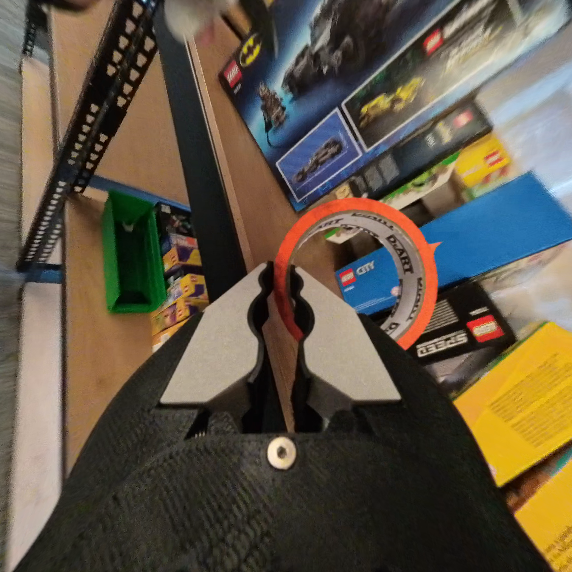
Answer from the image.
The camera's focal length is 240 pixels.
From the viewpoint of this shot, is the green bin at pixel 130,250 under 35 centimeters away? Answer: no
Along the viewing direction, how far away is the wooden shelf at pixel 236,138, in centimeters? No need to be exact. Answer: The depth is 27 centimeters.
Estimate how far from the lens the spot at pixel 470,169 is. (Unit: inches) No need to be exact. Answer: Somewhere near 16 inches.
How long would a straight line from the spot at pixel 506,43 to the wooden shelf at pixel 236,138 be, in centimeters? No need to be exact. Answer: The distance is about 25 centimeters.
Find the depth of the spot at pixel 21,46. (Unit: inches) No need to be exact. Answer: Somewhere near 53 inches.
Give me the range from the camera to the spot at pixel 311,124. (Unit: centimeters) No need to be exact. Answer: I'd say 27 centimeters.
